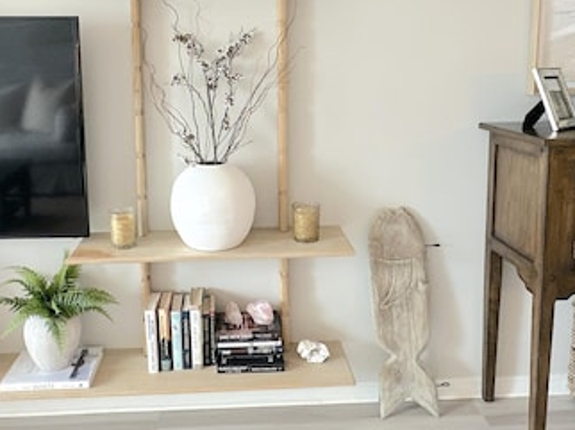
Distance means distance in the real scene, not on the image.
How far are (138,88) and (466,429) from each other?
1.62 m

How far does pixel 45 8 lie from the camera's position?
1925mm

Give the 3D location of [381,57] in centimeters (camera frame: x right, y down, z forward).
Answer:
(33, -56, 209)

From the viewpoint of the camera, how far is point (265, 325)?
2144mm

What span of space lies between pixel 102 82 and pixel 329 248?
0.96m

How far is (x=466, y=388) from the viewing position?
2409 millimetres

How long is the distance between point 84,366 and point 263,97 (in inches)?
43.2

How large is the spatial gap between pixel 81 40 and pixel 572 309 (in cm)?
205

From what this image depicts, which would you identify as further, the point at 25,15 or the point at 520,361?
the point at 520,361

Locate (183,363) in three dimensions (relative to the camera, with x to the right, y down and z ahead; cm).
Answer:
(-36, 49, 210)

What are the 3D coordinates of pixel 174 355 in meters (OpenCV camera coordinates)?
(-0.39, 0.47, 2.09)

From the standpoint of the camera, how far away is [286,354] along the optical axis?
2.21m

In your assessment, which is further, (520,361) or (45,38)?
(520,361)

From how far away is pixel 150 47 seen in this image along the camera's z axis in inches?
78.8

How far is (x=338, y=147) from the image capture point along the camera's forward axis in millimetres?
2159

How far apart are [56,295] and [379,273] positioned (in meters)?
1.12

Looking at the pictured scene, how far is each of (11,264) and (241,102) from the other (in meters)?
1.01

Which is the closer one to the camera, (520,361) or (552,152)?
(552,152)

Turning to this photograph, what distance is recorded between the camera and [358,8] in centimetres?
204

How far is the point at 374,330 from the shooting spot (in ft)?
7.66

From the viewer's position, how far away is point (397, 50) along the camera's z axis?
209 centimetres
